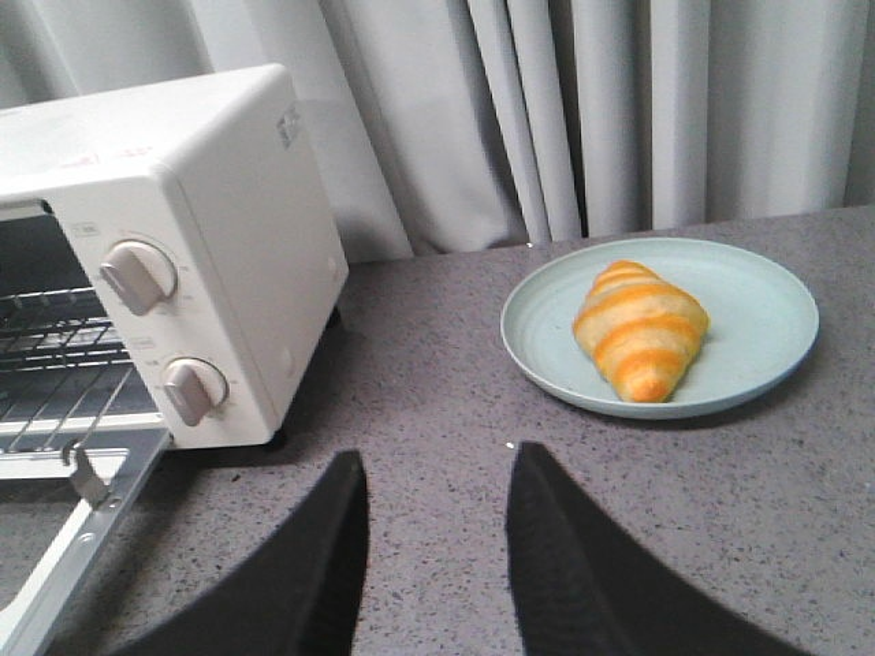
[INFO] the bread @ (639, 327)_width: 79 millimetres
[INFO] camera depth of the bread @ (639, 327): 418 millimetres
